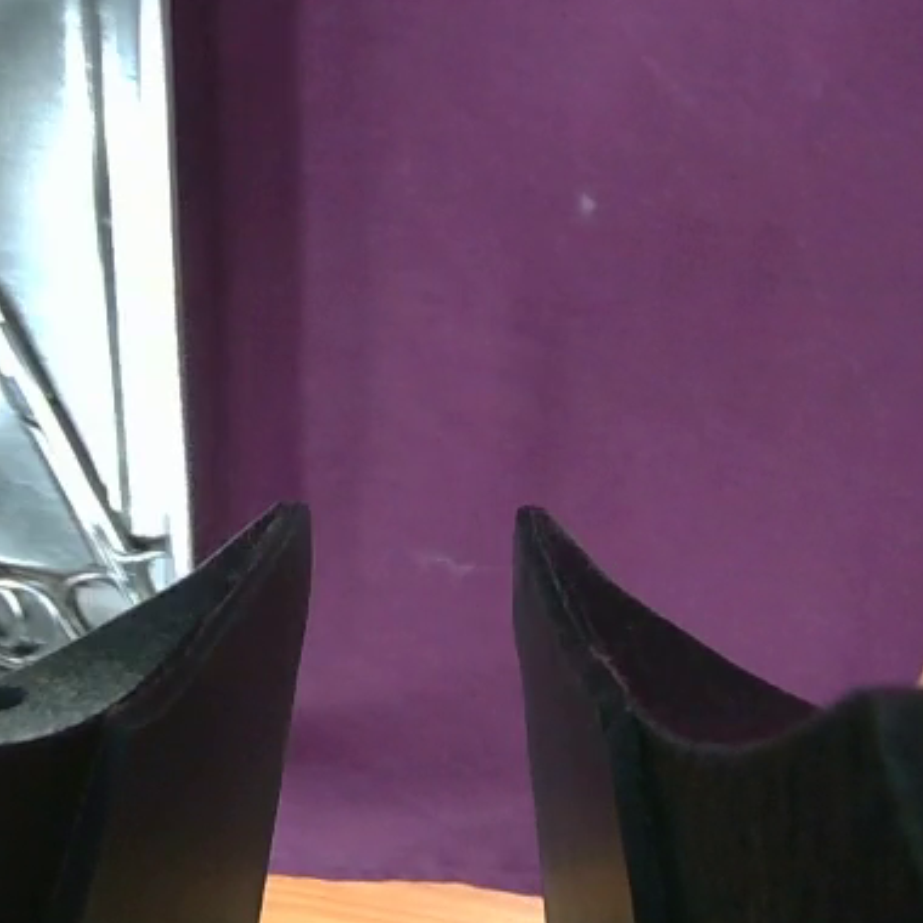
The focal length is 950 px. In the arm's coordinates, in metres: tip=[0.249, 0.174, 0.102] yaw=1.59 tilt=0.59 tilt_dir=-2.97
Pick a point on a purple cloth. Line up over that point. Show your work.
Purple cloth: at (647, 176)
Where the gripper would land: (458, 390)
Offset right in the picture ≈ 0.042 m
Offset up in the picture ≈ 0.051 m
Picture right, in the arm's axes = (cos(yaw), sin(yaw)) = (cos(1.59), sin(1.59)) = (-0.019, 1.000)
Picture up, in the arm's axes = (-sin(yaw), cos(yaw)) = (-1.000, -0.019)
Move = offset right × picture right + offset up × picture up = 0.042 × (-0.019, 1.000) + 0.051 × (-1.000, -0.019) = (-0.052, 0.041) m
Target = tip + move = (0.249, 0.174) + (-0.052, 0.041) = (0.197, 0.215) m
Distance to move = √((-0.052)² + 0.041²) = 0.066 m
Already lined up (within 0.02 m)? 0.066 ≥ 0.02, so no
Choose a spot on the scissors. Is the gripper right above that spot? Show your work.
Scissors: at (125, 564)
Where the gripper would land: (458, 390)
Offset right in the picture ≈ -0.090 m
Offset up in the picture ≈ -0.051 m
Picture right, in the arm's axes = (cos(yaw), sin(yaw)) = (cos(1.59), sin(1.59)) = (-0.019, 1.000)
Picture up, in the arm's axes = (-sin(yaw), cos(yaw)) = (-1.000, -0.019)
Move = offset right × picture right + offset up × picture up = -0.090 × (-0.019, 1.000) + (-0.051) × (-1.000, -0.019) = (0.053, -0.089) m
Target = tip + move = (0.249, 0.174) + (0.053, -0.089) = (0.302, 0.085) m
Distance to move = √(0.053² + (-0.089)²) = 0.104 m
Lined up (within 0.02 m)? 0.104 ≥ 0.02, so no
